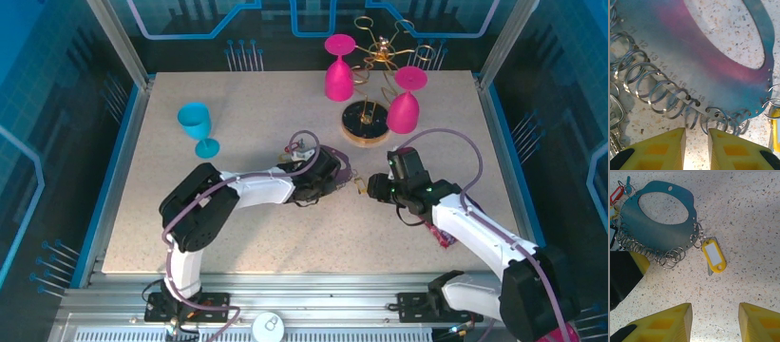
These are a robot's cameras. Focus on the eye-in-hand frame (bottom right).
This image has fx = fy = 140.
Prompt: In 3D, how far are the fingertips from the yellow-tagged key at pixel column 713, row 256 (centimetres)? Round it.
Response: about 11 centimetres

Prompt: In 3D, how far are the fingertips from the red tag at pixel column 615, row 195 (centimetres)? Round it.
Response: about 31 centimetres

